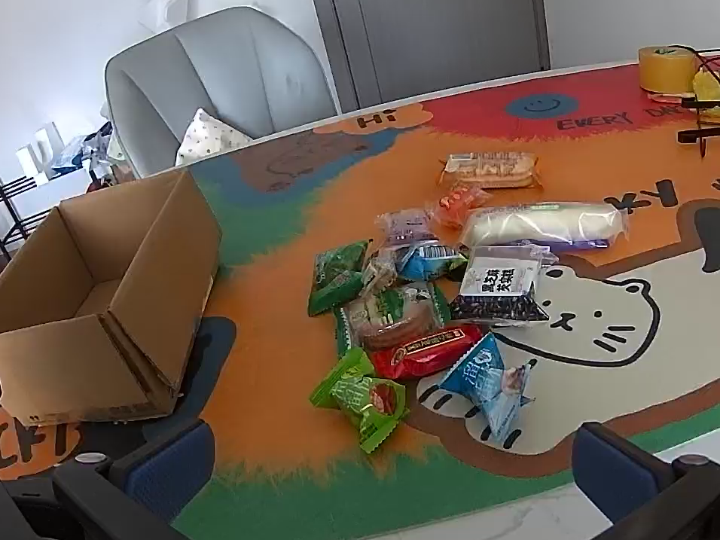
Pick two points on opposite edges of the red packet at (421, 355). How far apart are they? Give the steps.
True size ~ 7.0 cm
Endpoints: (376, 370), (482, 336)
Size in the image = sqrt((482 - 376)**2 + (370 - 336)**2) = 111 px
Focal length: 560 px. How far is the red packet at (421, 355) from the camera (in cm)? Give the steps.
Distance = focal length * true size / size in the image = 560 * 7.0 / 111 = 35.3 cm
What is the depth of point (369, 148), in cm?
66.4
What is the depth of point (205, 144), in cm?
104.7
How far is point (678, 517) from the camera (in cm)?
6.8
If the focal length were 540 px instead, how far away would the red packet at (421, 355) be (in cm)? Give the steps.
Distance = focal length * true size / size in the image = 540 * 7.0 / 111 = 34.1 cm
